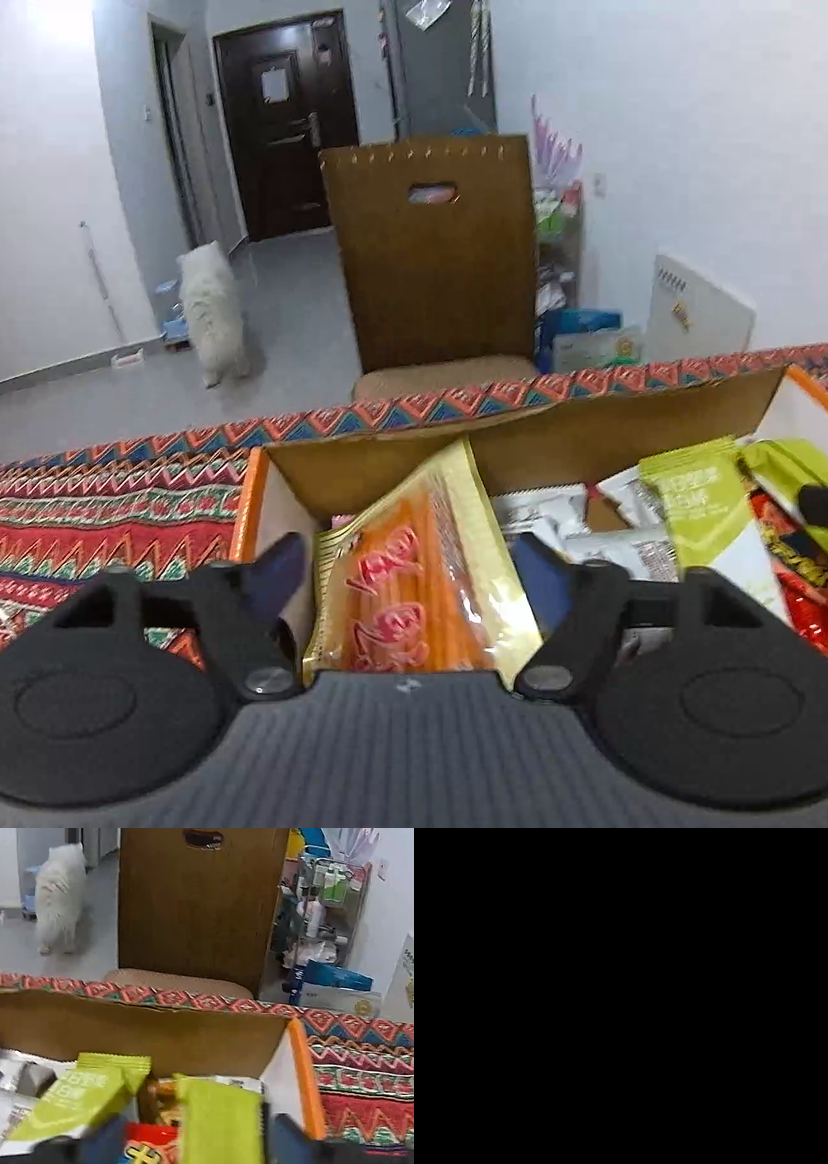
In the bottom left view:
[request] I wonder if the white dog near column 61, row 896 is further away from the camera than the spot at column 93, row 1087. Reply YES or NO.
[reply] YES
[request] Quick one: how much further out is the spot at column 297, row 842 than the spot at column 364, row 886 in meters?
[reply] 0.51
[request] Check which of the spot at column 65, row 1087 and the spot at column 358, row 847 is farther from the camera.
[reply] spot at column 358, row 847
[request] quick q: the spot at column 42, row 1015 farther from cam than the spot at column 373, row 991? Reply YES or NO.
[reply] NO
